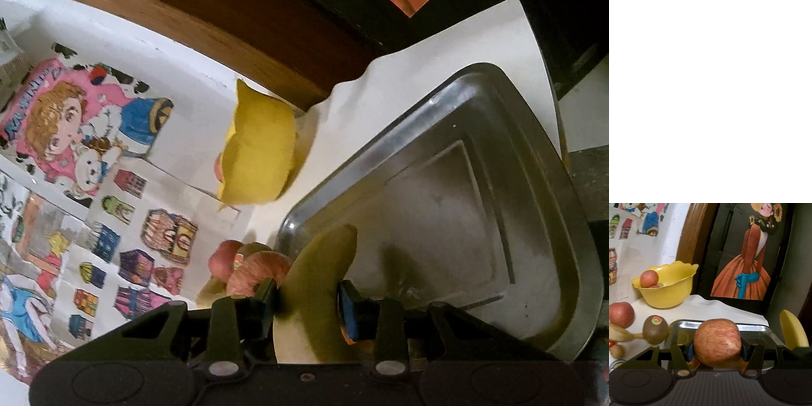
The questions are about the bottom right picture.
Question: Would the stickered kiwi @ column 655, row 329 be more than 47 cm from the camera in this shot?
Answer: no

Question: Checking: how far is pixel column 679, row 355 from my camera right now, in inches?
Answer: 3.1 in

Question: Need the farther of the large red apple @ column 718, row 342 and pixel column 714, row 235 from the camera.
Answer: pixel column 714, row 235

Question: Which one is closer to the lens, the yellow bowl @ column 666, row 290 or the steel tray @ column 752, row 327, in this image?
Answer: the yellow bowl

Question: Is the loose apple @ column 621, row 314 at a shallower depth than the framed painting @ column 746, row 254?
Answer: yes

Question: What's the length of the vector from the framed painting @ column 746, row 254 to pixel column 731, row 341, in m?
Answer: 0.829 m

